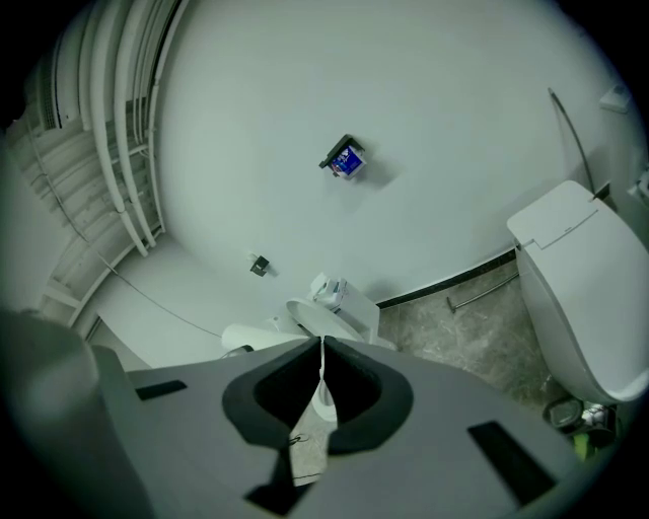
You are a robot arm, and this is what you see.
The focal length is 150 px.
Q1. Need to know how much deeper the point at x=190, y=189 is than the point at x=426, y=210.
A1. 31.9 cm

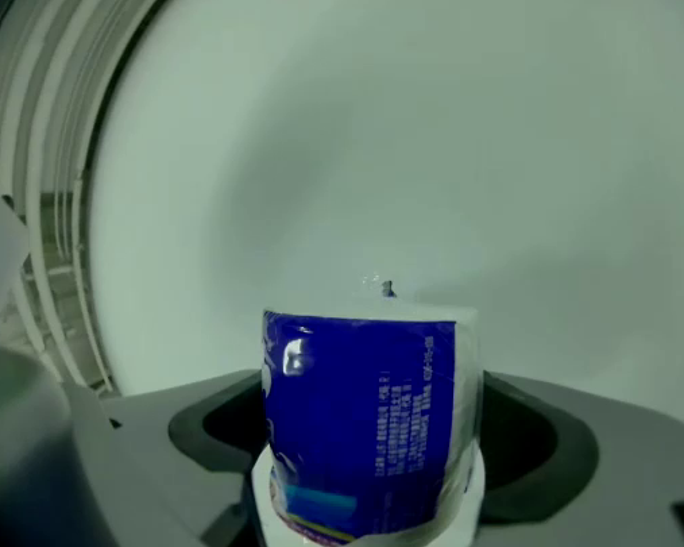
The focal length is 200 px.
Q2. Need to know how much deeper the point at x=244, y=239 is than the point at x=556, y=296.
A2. 10.2 cm

